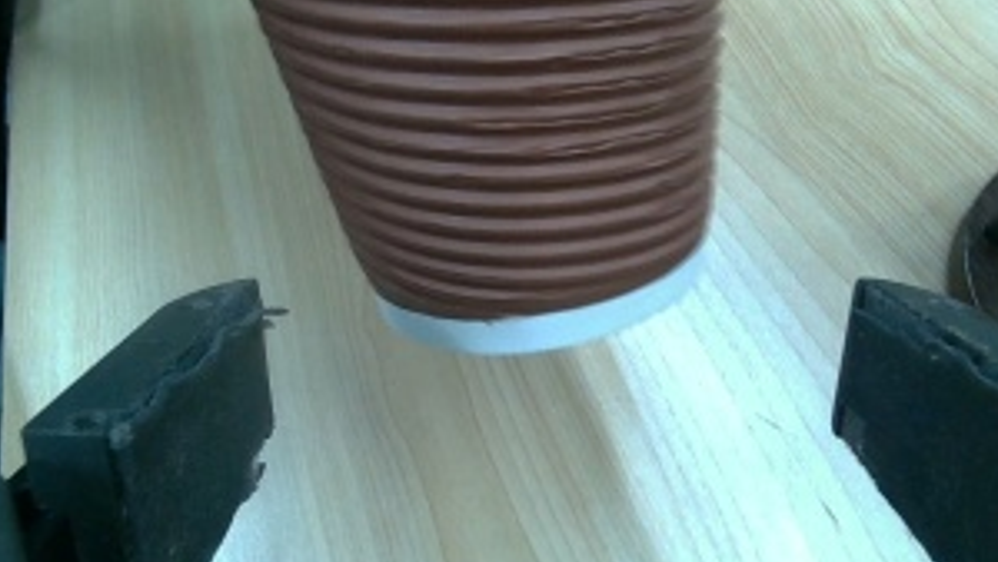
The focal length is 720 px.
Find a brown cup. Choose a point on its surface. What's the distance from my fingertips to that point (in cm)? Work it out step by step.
Where the fingertips would meet: pixel (550, 334), depth ≈ 11.2 cm
Brown cup: pixel (494, 14), depth ≈ 8.1 cm
Forward = object depth - fingertip depth = 8.1 - 11.2 = -3.1 cm
Right of the fingertips ≈ -0.9 cm
Down from the fingertips ≈ -3.8 cm
Total distance = sqrt(forward^2 + right^2 + down^2) = sqrt((-3.1)^2 + (-0.9)^2 + (-3.8)^2) = 5.0 cm
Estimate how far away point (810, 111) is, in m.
0.237
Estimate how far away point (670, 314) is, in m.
0.206
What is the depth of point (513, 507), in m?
0.184
